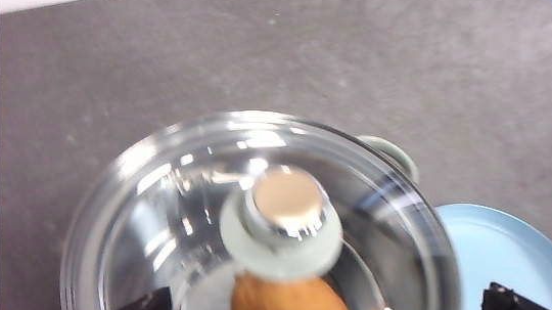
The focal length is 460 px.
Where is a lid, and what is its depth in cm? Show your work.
Position in the image: (152, 226)
Edges: (61, 282), (456, 279)
Apparent span = √((456 - 61)² + (282 - 279)²) = 395 px
Physical span ≈ 24.2 cm
Distance from the camera = focal length × physical span / apparent span = 460 × 24.2 / 395 = 28.2 cm
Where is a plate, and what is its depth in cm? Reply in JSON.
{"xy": [500, 249], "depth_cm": 50.8}
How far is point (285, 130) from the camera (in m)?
0.364
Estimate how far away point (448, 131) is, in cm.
61.2
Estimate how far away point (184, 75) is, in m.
0.572
